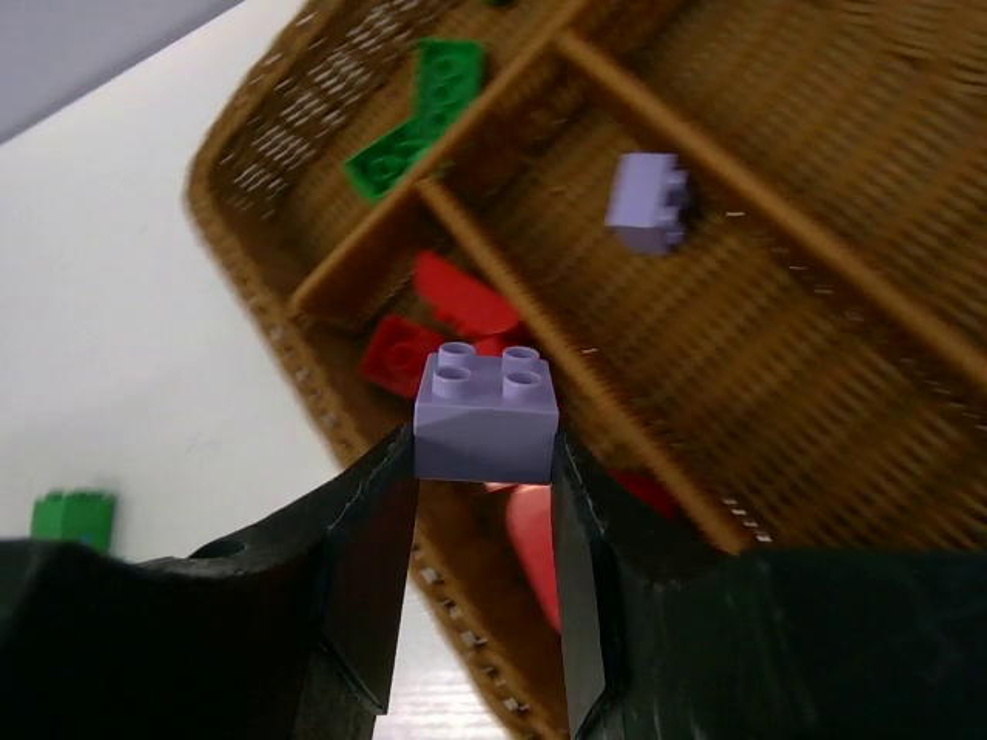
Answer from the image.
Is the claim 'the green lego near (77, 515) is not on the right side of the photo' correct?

Yes.

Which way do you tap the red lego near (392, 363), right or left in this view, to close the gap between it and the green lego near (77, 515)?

Left.

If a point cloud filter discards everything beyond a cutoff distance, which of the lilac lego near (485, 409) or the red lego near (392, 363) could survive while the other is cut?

The lilac lego.

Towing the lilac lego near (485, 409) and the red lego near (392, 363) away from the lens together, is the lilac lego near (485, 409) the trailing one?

Yes.

